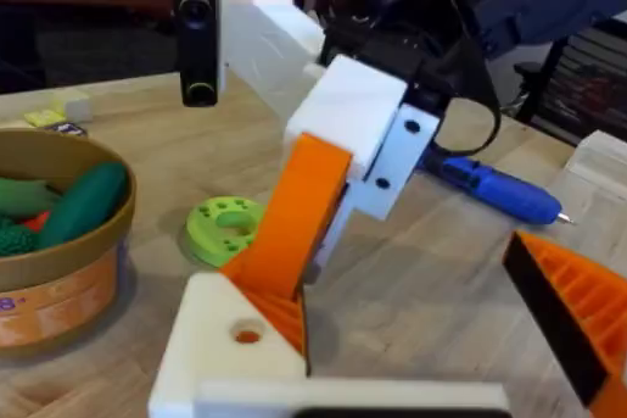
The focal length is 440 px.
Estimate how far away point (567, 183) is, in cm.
72.5
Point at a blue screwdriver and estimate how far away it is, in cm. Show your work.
Pixel: (503, 190)
Edges: (489, 205), (505, 174)
Apparent size = √((505 − 489)² + (205 − 174)²) = 35 px
True size ≈ 4.3 cm
Depth = focal length × true size ÷ apparent size = 440 × 4.3 ÷ 35 = 54.1 cm
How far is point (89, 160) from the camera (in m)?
0.335
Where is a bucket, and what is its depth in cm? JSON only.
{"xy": [7, 306], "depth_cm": 25.5}
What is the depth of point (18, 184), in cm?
31.8
